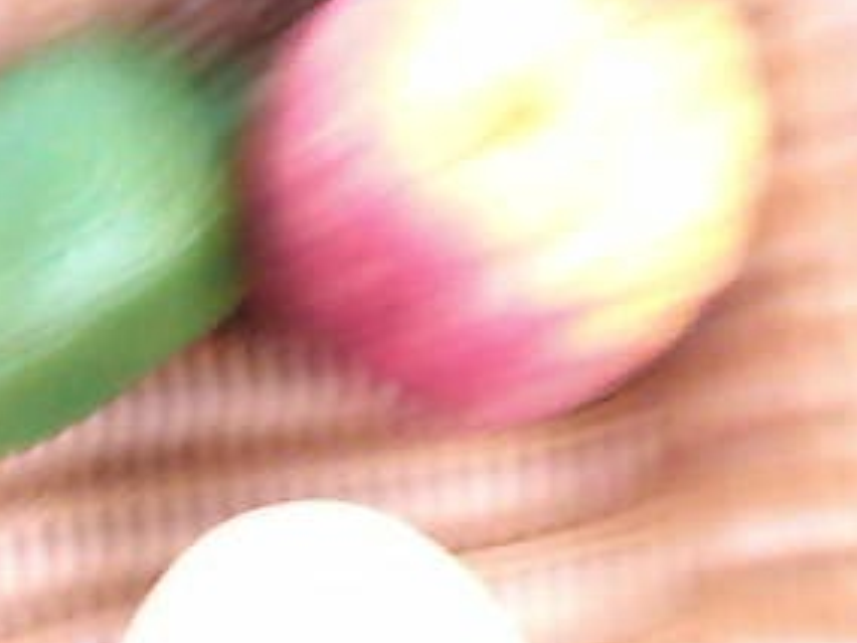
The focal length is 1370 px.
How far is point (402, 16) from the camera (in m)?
0.193
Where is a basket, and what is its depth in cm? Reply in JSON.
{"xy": [780, 535], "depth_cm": 20.9}
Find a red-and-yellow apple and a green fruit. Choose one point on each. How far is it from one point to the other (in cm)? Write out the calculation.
Red-and-yellow apple: pixel (511, 137), depth: about 18.9 cm
Green fruit: pixel (34, 249), depth: about 20.4 cm
Difference in the image plane: about 7.1 cm
Depth difference = 20.4 - 18.9 = 1.5 cm
Total distance = sqrt(difference in the image plane^2 + depth difference^2) = sqrt(7.1^2 + 1.5^2) = 7.3 cm
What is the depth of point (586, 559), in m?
0.248
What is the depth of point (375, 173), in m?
0.187
